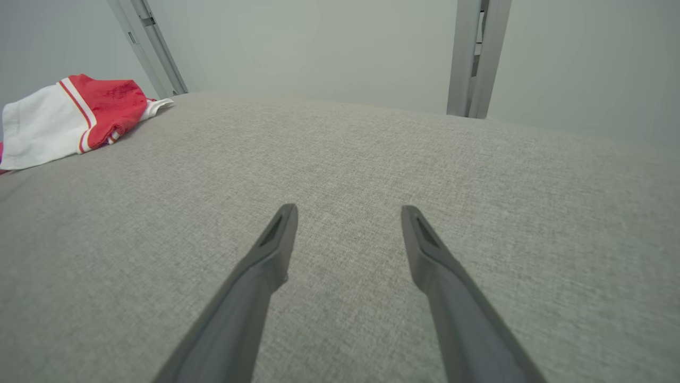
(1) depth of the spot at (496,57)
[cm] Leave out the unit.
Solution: 44.1
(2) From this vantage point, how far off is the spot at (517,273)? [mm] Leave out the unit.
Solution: 112
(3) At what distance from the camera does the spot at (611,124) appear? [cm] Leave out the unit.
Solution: 40.4
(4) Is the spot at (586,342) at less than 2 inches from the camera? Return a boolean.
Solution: false
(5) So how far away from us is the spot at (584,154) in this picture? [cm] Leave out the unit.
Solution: 17.7
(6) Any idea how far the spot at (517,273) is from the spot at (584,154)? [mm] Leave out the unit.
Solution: 128
